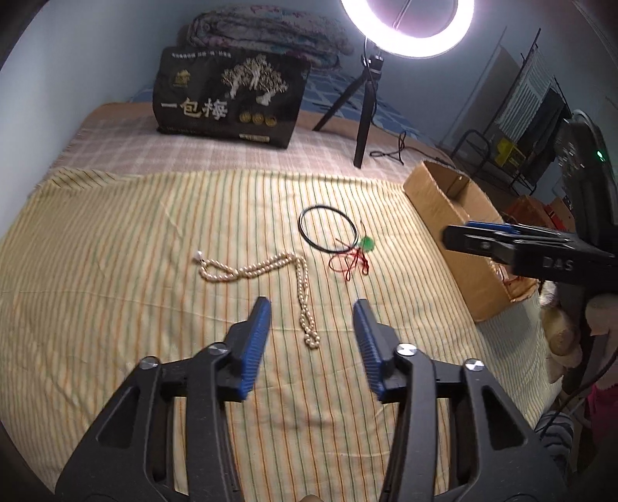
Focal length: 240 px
what depth is the black bag at <228, 93> at
Measure in centimetres. 28.2
The surface at <308, 433> is less than 7 cm from camera, true? (yes/no) no
Can you see whether the surface at <211, 102> or the surface at <467, 156> is farther from the camera? surface at <467, 156>
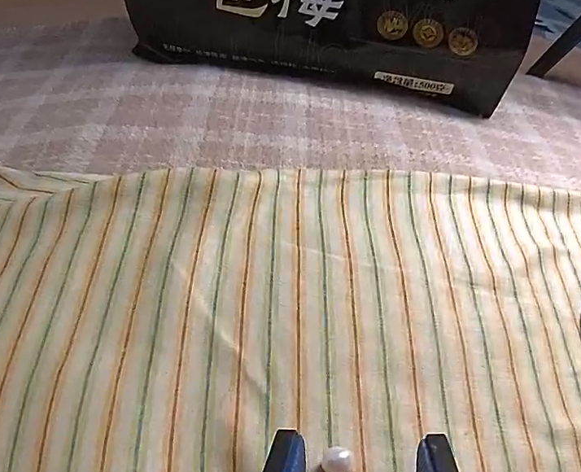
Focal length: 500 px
what depth is the surface at <529, 343> at
Measure in centimetres. 16.3
The surface at <370, 237> is less than 30 cm from camera, true? (yes/no) yes
Can you see whether the pearl earring at <338, 461> or the surface at <284, 338> is farther from the camera? surface at <284, 338>
